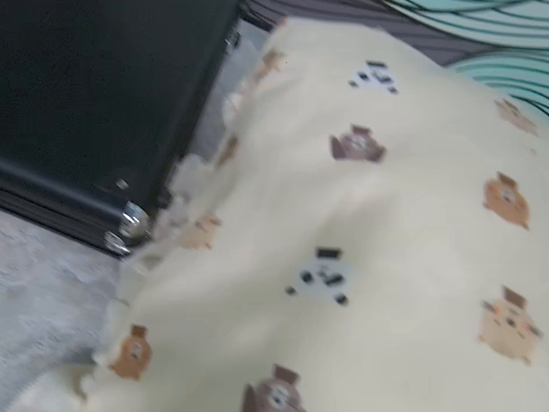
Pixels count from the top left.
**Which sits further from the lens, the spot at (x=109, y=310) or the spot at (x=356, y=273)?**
I think the spot at (x=109, y=310).

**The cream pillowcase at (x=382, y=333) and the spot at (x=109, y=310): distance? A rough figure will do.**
Roughly 184 millimetres.

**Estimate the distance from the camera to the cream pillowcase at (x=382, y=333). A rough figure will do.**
The cream pillowcase at (x=382, y=333) sits about 192 millimetres away.

